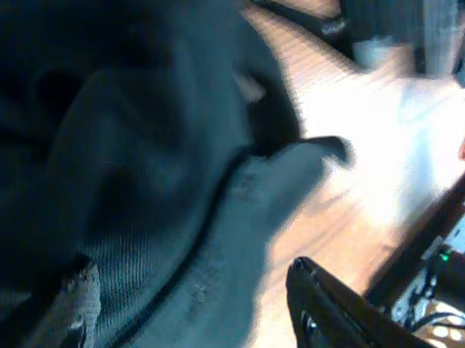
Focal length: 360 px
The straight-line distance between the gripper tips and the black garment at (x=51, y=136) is 9.4 cm.
